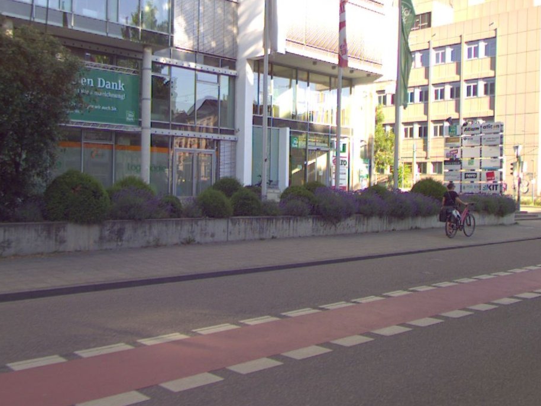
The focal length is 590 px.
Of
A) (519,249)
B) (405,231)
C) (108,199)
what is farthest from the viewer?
(405,231)

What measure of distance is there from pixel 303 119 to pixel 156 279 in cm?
2216

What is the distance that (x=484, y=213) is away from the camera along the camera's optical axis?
2383cm

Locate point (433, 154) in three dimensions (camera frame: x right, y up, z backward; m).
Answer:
(21.06, 6.15, -78.42)

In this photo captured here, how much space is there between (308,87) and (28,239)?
2724 cm

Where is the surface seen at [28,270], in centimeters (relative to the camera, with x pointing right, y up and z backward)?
(-407, -109, -961)

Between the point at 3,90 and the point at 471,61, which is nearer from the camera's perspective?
the point at 3,90

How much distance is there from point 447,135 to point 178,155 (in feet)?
39.5

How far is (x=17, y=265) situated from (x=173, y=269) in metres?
2.73

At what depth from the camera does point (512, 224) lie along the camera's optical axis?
23.9m

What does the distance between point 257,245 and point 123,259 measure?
3803 millimetres

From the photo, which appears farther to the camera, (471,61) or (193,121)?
(471,61)

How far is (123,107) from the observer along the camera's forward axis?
72.8 ft

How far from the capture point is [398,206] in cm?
1948

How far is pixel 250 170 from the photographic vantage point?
1085 inches

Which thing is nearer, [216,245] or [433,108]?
[216,245]

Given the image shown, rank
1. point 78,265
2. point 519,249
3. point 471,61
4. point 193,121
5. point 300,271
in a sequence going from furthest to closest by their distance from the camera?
point 471,61
point 193,121
point 519,249
point 300,271
point 78,265

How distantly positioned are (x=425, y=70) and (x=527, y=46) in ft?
44.5

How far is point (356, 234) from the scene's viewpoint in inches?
687

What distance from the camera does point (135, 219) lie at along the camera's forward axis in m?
12.7

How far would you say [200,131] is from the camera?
2588 centimetres

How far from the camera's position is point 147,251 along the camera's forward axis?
1226 cm

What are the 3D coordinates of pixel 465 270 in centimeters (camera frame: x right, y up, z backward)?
(372, -125, -1168)
